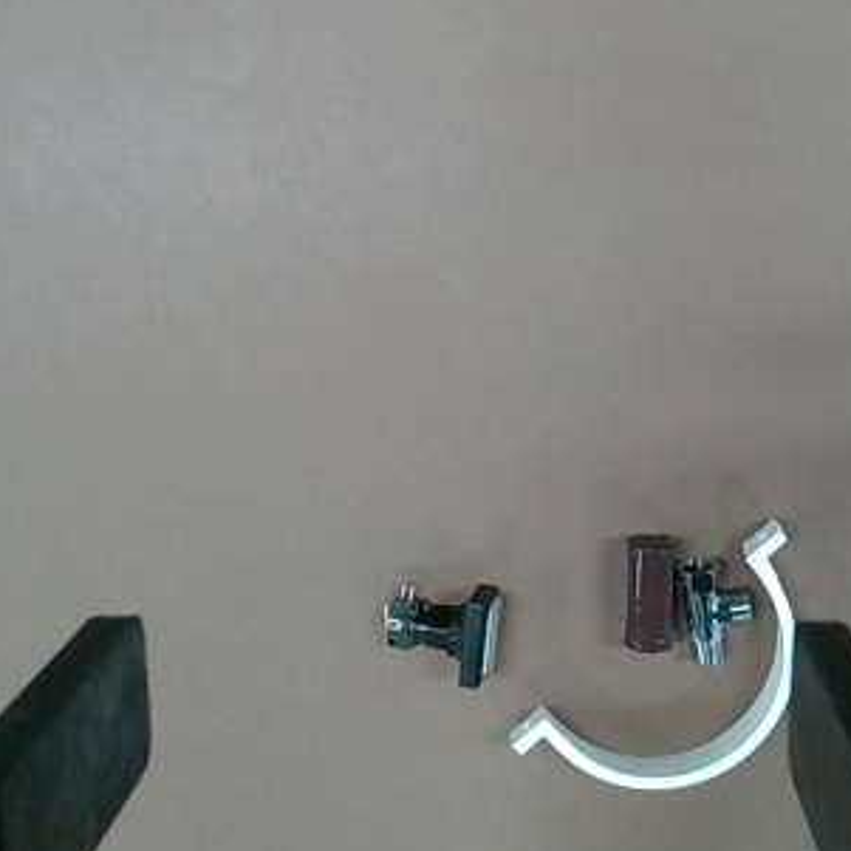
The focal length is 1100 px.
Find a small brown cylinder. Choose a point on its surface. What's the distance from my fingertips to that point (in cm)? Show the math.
Where the fingertips would meet: at (468, 683), depth ≈ 16.4 cm
Small brown cylinder: at (651, 552), depth ≈ 61.5 cm
Ahead = object depth - fingertip depth = 61.5 - 16.4 = 45.1 cm
Right of the fingertips ≈ 7.4 cm
Down from the fingertips ≈ 9.7 cm
Distance = √(ahead² + right² + down²) = √(45.1² + 7.4² + 9.7²) = 46.7 cm
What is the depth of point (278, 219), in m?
0.632
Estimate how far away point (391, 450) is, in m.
0.638
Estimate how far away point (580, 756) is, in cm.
62.5
